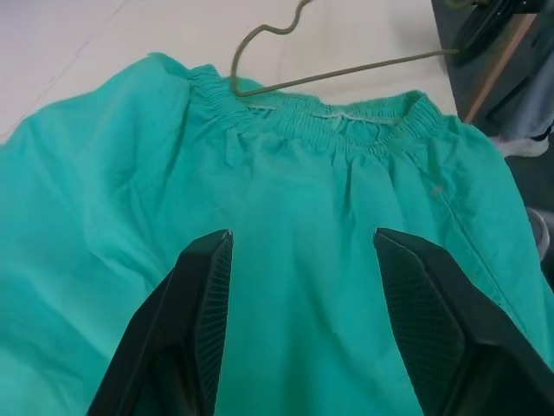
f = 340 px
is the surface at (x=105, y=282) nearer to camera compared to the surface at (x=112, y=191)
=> yes
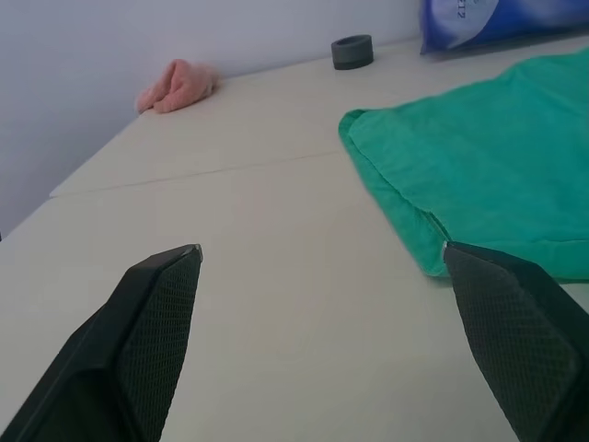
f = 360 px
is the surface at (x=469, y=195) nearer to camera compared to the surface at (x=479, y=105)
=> yes
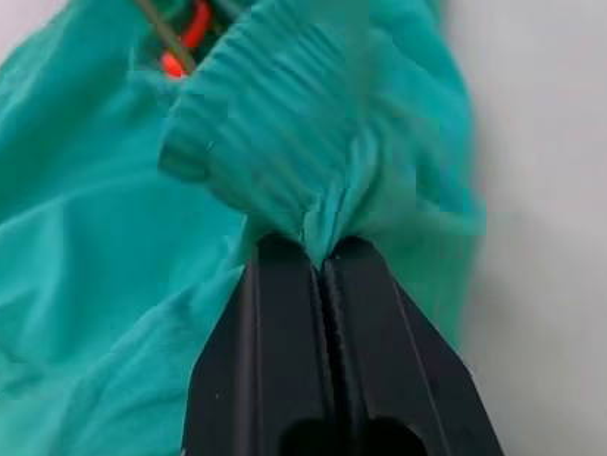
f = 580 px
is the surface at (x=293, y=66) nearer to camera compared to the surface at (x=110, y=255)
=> yes
